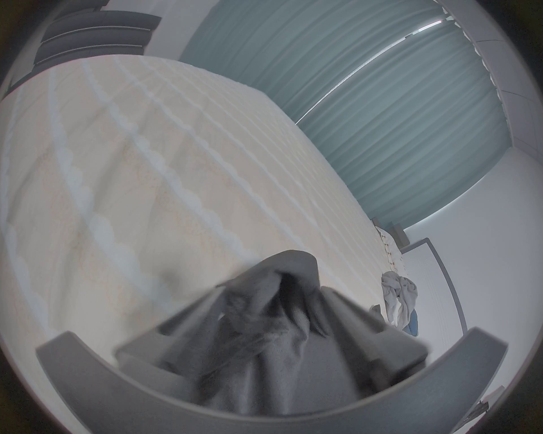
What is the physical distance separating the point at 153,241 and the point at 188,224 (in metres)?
0.032

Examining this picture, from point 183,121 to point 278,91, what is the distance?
132.3 centimetres

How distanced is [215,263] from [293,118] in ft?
4.661

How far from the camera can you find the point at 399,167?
42.37 inches

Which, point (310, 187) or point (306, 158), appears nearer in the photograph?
point (310, 187)

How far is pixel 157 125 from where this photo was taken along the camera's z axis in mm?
135

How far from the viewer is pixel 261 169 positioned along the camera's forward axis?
0.246 metres

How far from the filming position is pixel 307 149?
0.655 metres

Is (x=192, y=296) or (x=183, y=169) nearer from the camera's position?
(x=192, y=296)

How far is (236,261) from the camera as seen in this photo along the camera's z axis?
130 millimetres

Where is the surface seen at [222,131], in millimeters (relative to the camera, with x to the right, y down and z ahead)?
(-84, -148, 225)

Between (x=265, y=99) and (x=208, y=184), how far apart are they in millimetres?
904

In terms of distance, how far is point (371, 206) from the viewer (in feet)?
4.593

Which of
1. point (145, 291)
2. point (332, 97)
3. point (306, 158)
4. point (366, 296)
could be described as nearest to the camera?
point (145, 291)

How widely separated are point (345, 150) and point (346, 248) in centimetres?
119.2

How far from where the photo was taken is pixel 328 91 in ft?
3.081

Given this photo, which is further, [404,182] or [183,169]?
[404,182]

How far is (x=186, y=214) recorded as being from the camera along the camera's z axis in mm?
118

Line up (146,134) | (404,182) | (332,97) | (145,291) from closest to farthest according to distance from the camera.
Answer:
1. (145,291)
2. (146,134)
3. (332,97)
4. (404,182)

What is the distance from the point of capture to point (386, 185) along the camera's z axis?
122.3 cm

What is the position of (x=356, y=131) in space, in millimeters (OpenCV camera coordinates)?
(758, -752, 1059)

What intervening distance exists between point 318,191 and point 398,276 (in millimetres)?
567

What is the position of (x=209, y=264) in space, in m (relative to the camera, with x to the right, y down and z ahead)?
(-0.050, 0.040, 0.111)
